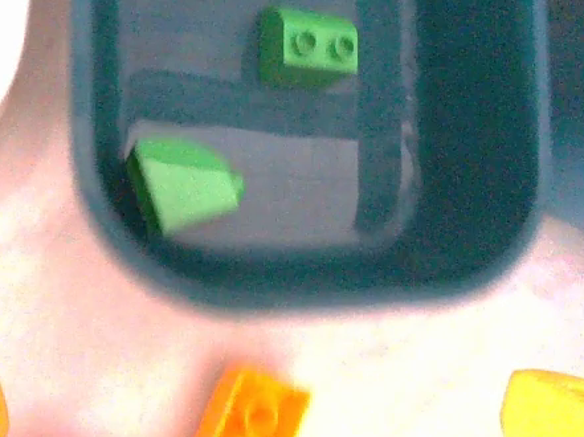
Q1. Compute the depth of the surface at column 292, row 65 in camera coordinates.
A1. 0.198m

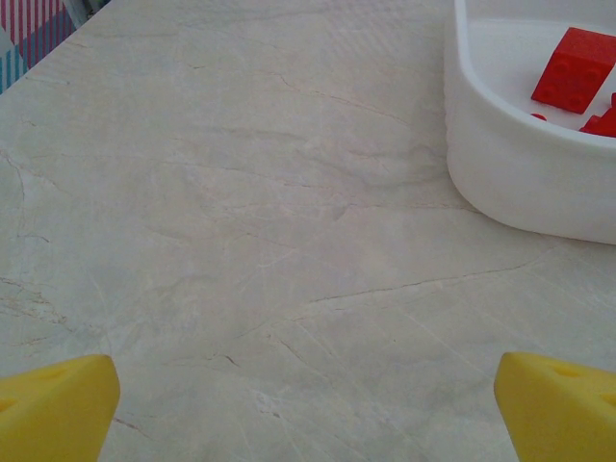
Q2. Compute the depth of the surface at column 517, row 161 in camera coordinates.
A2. 0.147m

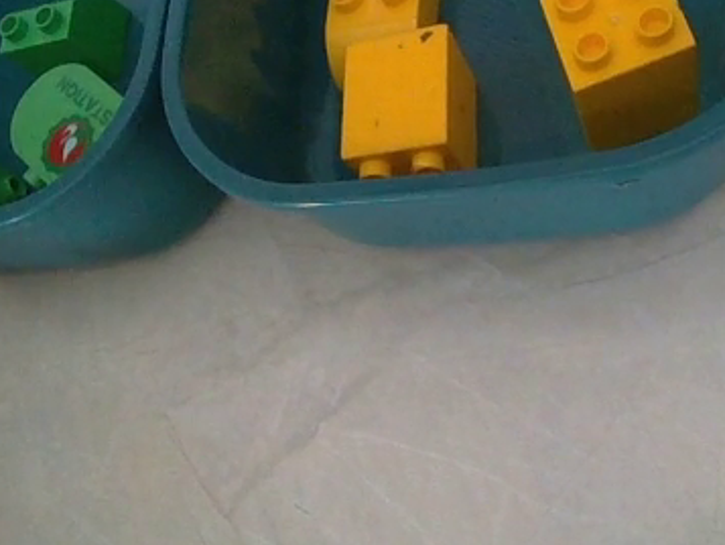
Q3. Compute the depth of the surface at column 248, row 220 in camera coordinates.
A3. 0.278m

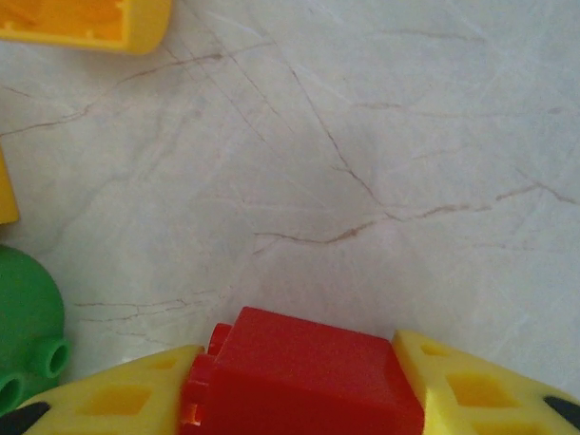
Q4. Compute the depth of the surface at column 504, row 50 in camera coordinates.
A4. 0.086m

